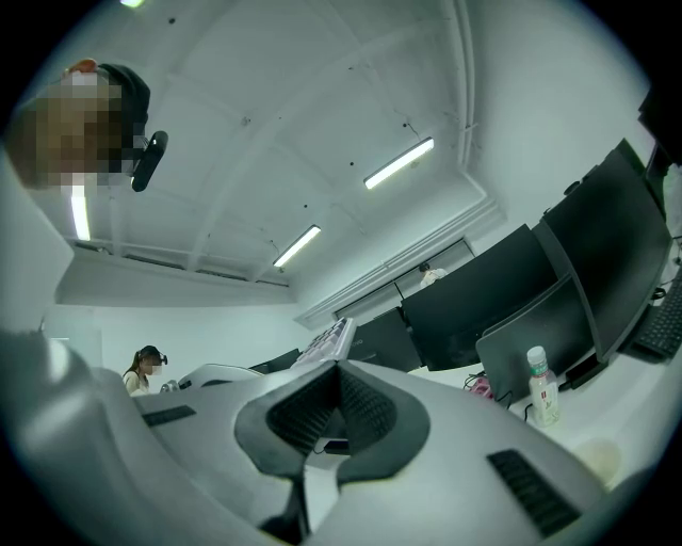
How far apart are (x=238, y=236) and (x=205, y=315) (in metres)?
1.568

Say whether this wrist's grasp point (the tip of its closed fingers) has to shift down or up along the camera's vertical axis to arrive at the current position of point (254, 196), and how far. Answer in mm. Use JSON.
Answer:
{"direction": "up", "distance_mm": 1302}

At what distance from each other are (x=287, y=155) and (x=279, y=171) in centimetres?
29.6

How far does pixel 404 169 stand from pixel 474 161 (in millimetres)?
1381

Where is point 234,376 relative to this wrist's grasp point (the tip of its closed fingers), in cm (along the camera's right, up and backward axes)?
(-10.4, -5.2, -2.9)

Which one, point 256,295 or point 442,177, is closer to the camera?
point 442,177

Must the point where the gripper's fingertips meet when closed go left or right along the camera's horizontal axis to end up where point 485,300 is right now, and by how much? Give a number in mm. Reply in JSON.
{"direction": "right", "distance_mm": 528}

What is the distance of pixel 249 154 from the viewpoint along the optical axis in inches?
59.27

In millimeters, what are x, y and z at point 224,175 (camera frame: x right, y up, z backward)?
(-1557, 1358, -1675)

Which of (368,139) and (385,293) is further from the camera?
(385,293)

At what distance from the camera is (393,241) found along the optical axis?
3.135 metres

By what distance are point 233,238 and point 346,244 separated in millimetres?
2366

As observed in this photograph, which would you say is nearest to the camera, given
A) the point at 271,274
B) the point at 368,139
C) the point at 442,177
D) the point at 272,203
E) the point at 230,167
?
the point at 230,167

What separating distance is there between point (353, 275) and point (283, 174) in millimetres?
2349

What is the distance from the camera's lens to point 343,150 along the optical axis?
80.96 inches

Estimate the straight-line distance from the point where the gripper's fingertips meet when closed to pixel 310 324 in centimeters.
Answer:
445.3

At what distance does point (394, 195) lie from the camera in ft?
10.197

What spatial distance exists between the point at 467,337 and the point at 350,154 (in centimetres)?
269.8

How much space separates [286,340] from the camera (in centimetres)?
343.1

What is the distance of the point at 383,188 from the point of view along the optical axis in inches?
112.71

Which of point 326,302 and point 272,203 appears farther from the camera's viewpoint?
point 326,302

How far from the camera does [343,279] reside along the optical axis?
3621 mm

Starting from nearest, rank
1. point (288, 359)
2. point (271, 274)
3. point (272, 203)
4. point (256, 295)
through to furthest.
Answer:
point (288, 359), point (272, 203), point (256, 295), point (271, 274)

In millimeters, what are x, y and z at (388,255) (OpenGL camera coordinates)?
(966, 429, -3167)

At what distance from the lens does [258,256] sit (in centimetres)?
334.7

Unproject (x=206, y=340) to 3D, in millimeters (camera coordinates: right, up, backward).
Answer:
(-2228, -1062, -2115)

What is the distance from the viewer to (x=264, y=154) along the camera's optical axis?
171.5 centimetres
